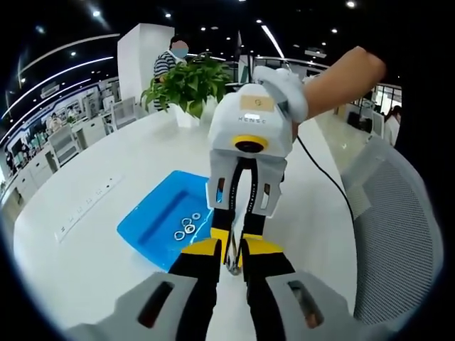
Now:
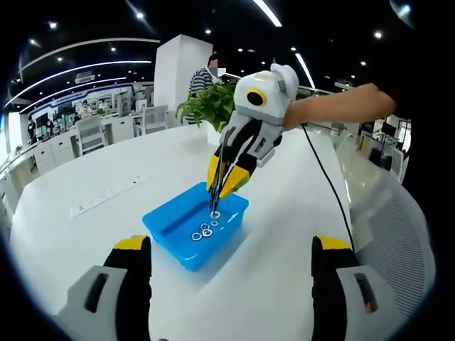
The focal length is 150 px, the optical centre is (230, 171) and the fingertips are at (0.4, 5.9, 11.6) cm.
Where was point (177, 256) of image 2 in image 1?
[161, 265]
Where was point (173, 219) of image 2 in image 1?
[150, 221]
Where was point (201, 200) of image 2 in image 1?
[178, 191]
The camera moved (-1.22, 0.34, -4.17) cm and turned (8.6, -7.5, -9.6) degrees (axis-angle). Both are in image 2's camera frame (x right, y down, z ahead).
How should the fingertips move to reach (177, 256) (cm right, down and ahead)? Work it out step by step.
Match in image 1: (161, 265)
Lens distortion: too large to triangulate
Estimated depth ≈ 17.1 cm
Right of the camera ≈ -7.2 cm
Down from the camera ≈ 11.7 cm
From the fingertips = (right, down, depth) - fingertips = (-7.2, 11.7, 17.1) - (0.4, 5.9, 11.6) = (-7.6, 5.8, 5.5) cm
Is that point where the fingertips would close? no
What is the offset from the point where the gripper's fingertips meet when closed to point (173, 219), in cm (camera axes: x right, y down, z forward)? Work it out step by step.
Match in image 1: (150, 221)
Lens distortion: too large to triangulate
Estimated depth ≈ 27.7 cm
Right of the camera ≈ -11.6 cm
Down from the camera ≈ 9.9 cm
From the fingertips = (right, down, depth) - fingertips = (-11.6, 9.9, 27.7) - (0.4, 5.9, 11.6) = (-12.0, 4.0, 16.1) cm
Is that point where the fingertips would close? no
